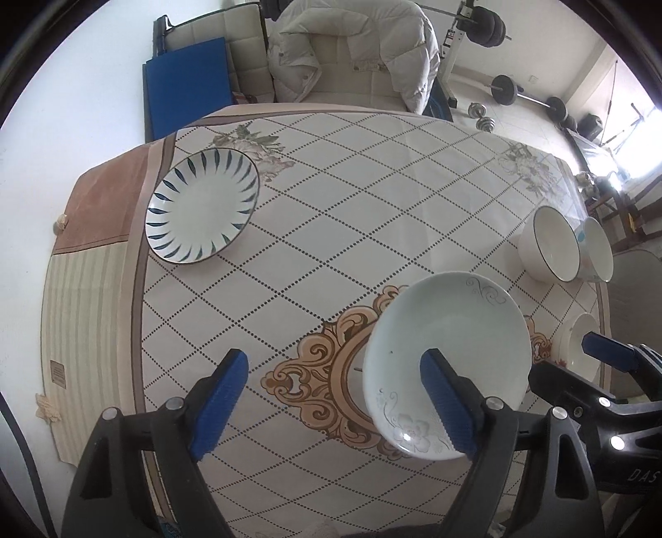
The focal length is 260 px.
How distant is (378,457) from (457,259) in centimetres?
26.7

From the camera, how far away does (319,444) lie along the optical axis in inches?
9.81

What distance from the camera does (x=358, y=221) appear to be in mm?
311

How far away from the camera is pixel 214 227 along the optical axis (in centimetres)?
30.3

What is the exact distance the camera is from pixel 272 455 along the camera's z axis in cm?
24.5

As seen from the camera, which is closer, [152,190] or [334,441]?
[334,441]

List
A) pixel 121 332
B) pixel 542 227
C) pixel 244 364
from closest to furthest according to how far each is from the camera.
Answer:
pixel 244 364 → pixel 121 332 → pixel 542 227

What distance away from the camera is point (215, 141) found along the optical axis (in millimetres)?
347

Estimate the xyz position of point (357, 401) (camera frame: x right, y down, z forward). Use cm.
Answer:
(2.7, 13.5, 26.2)

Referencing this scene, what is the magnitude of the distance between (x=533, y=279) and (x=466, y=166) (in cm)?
20.7

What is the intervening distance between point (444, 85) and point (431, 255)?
6.090 ft

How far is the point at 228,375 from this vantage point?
0.10 metres

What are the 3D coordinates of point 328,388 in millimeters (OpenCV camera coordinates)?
(-5, 119, 265)

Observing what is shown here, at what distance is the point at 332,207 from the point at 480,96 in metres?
2.17

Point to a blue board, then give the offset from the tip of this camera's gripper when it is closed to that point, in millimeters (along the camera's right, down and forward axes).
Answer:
(186, 87), offset (-484, -678, 418)

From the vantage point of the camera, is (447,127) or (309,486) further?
(447,127)

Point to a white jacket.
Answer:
[356,54]

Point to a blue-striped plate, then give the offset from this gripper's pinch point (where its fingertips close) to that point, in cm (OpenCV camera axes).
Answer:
(203, 207), offset (-18.2, -13.9, 18.2)

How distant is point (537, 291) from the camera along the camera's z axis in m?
0.29

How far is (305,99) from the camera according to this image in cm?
74.2
